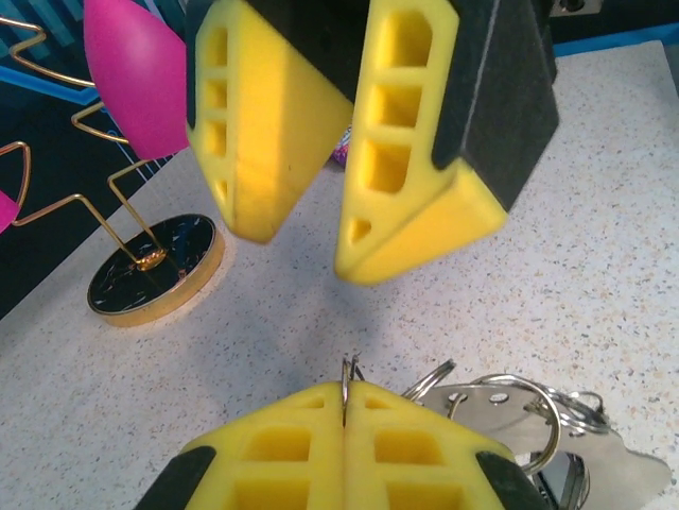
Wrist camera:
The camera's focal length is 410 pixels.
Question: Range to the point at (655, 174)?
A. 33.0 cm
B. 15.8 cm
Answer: A.

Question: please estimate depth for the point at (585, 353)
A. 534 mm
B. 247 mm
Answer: B.

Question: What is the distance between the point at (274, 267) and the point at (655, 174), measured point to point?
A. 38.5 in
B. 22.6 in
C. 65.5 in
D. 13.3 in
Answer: D.

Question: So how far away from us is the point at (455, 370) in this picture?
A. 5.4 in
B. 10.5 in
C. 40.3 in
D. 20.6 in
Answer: B.

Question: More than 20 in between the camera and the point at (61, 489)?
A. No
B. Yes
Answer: A.

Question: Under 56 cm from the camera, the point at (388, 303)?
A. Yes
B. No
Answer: A.

